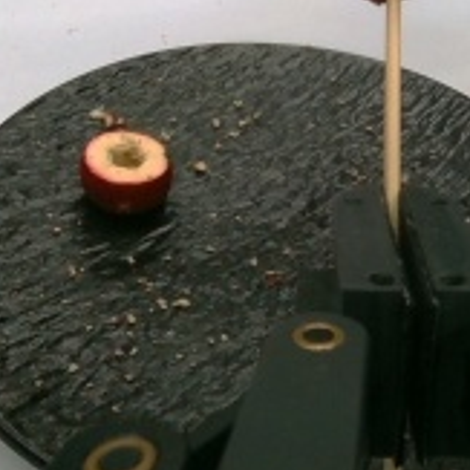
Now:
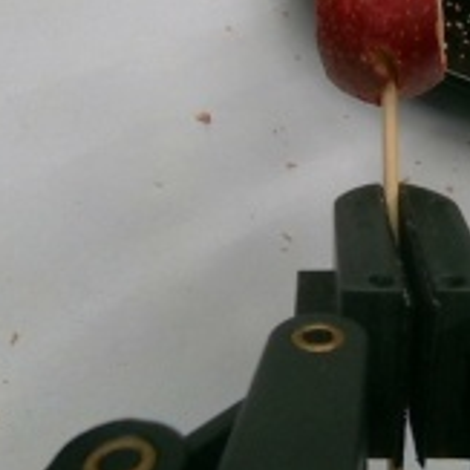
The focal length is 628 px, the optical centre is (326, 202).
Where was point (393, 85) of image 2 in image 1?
moved
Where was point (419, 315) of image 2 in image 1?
on the gripper
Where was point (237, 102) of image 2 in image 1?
out of view
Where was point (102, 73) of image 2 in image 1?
out of view
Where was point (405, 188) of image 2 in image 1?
on the gripper
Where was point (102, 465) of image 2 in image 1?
on the gripper
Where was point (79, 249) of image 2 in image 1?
out of view
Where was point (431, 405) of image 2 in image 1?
on the gripper
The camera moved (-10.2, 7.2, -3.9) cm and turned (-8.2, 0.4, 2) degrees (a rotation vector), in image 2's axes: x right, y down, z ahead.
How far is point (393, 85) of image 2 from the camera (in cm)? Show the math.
Match in image 1: it moved, so can't triangulate
Depth by eye ≈ 10.6 cm
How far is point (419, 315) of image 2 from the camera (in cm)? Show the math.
Match in image 1: it moves with the camera, so can't triangulate
Depth by eye ≈ 8.1 cm
